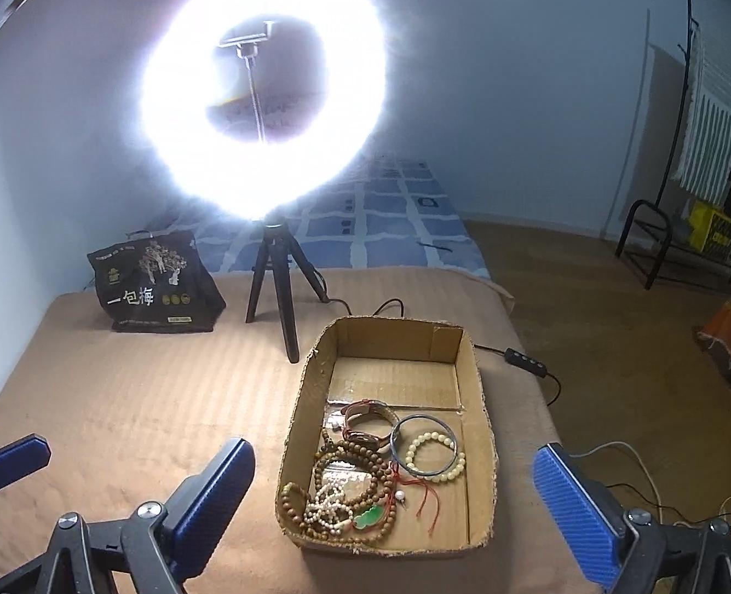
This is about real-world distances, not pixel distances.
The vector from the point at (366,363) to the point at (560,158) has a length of 67.0 inches.
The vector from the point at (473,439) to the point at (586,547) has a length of 10.3 inches.
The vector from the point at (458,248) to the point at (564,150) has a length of 51.4 inches.
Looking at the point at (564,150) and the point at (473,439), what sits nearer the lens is the point at (473,439).
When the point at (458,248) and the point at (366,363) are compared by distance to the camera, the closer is the point at (366,363).
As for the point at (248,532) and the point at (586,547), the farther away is the point at (248,532).
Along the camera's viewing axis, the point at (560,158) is 58.3 inches out.
